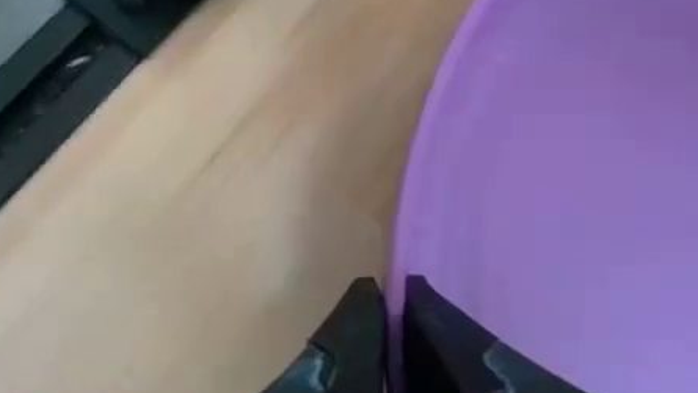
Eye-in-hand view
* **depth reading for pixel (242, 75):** 11.7 cm
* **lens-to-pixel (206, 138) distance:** 11.3 cm
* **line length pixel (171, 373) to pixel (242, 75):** 6.7 cm
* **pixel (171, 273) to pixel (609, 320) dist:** 10.1 cm
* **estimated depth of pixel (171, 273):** 10.7 cm
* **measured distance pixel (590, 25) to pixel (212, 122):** 9.2 cm
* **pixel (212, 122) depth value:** 11.4 cm
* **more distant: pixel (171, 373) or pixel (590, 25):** pixel (590, 25)
